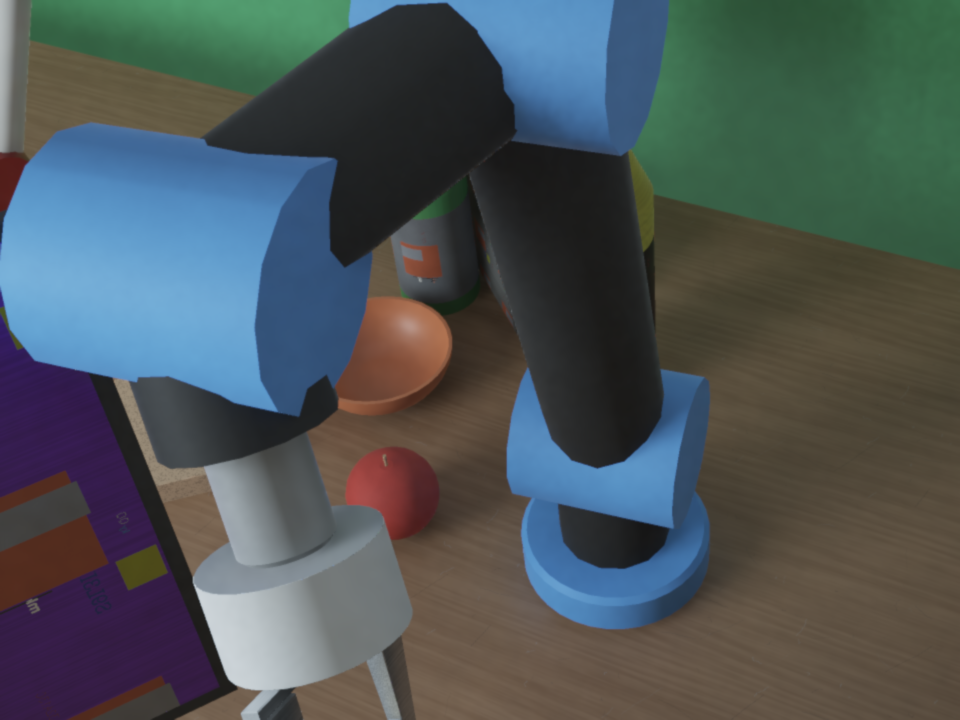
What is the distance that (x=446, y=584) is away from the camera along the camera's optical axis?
101.9 centimetres

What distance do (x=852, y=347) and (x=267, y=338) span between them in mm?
733

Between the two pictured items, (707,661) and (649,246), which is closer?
(707,661)

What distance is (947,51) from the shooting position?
125.6 centimetres

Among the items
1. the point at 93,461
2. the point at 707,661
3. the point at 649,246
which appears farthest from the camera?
the point at 649,246

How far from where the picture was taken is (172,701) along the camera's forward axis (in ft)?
2.633

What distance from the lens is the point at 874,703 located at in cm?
92.0

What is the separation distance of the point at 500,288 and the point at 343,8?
0.529 m

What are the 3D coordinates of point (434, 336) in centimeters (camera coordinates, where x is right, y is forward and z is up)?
(-3.7, 116.9, 1.9)

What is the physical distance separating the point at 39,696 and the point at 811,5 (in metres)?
0.907

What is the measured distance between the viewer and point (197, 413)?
0.541 meters

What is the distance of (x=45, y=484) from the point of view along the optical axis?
0.661 meters

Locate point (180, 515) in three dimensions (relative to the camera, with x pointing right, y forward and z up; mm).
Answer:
(-229, 1089, -119)

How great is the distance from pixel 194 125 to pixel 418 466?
1.927 ft

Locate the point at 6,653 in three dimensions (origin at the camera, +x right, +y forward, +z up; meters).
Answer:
(-0.238, 0.717, -0.148)

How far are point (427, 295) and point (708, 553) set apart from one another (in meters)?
0.346

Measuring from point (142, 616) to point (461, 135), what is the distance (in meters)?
0.334

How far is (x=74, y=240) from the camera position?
0.524m

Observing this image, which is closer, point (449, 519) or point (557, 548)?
point (557, 548)

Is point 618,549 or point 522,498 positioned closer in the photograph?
point 618,549

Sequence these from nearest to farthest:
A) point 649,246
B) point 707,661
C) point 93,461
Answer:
point 93,461
point 707,661
point 649,246

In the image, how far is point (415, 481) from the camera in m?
1.016

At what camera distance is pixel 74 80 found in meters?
1.536
